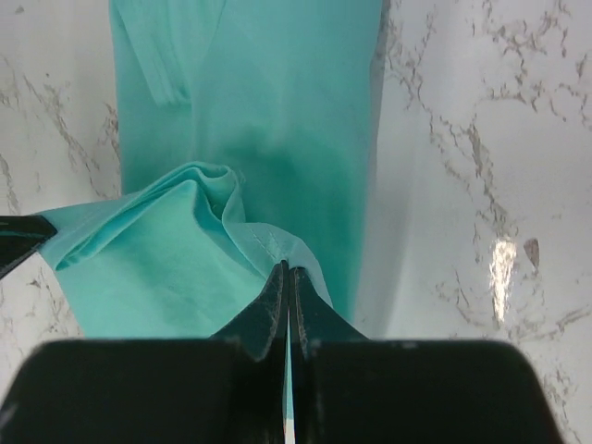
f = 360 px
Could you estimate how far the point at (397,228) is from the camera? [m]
Somewhere near 0.214 m.
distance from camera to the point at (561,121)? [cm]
Depth: 17.6 cm.
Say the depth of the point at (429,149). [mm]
I'd estimate 201 mm.
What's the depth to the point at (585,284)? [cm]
Looks like 18.2 cm.
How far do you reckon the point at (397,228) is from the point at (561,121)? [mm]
Straight line: 96 mm.
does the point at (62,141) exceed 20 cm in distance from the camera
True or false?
true
